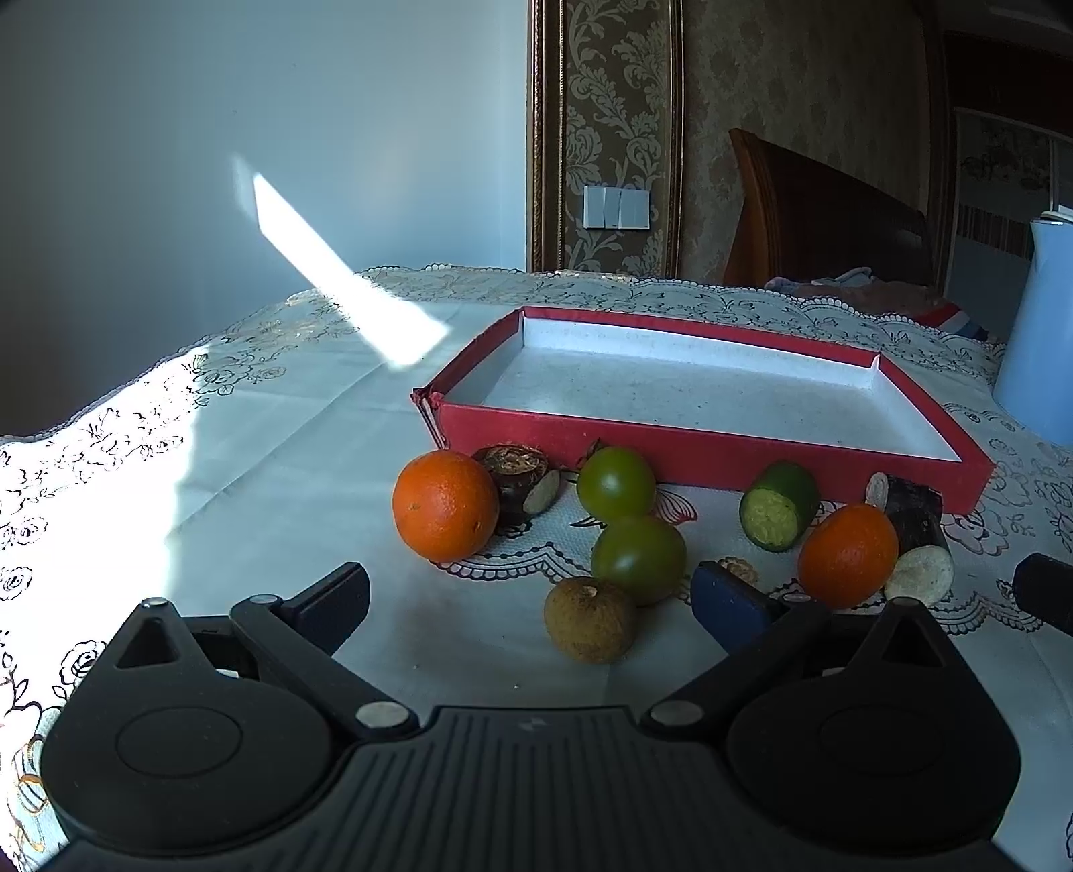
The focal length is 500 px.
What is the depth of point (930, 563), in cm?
14.8
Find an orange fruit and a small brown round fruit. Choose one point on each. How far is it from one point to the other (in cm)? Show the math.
Orange fruit: pixel (444, 501), depth ≈ 17.8 cm
Small brown round fruit: pixel (590, 619), depth ≈ 14.4 cm
Gap in the image plane ≈ 5.8 cm
Depth gap = 17.8 − 14.4 = 3.4 cm
Distance = √(gap in the image plane² + depth gap²) = √(5.8² + 3.4²) = 6.7 cm
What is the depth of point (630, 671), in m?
0.148
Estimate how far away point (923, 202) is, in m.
1.853
